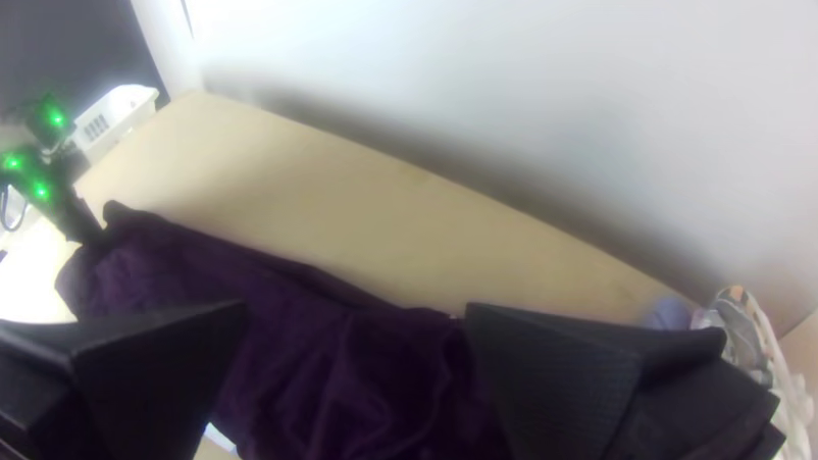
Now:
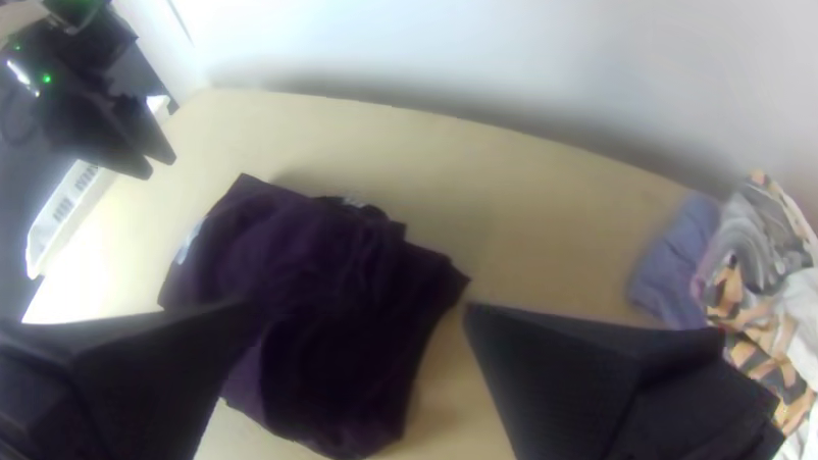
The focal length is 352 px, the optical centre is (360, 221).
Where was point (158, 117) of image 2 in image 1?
[142, 113]
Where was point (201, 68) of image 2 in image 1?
[197, 65]
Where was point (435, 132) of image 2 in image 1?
[421, 191]
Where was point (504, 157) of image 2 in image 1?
[487, 231]
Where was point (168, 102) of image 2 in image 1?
[157, 96]
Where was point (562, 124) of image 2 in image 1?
[549, 194]
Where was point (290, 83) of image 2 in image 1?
[280, 99]
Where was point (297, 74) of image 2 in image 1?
[290, 92]
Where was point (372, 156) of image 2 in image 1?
[353, 206]
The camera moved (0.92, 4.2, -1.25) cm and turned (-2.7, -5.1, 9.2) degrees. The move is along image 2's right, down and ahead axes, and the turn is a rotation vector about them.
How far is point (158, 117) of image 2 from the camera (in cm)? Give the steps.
In image 1: (142, 113)
Lens distortion: too large to triangulate
Estimated depth ≈ 69.8 cm
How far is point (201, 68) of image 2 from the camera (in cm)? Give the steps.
In image 1: (197, 65)
Lens distortion: too large to triangulate
Estimated depth ≈ 114.1 cm
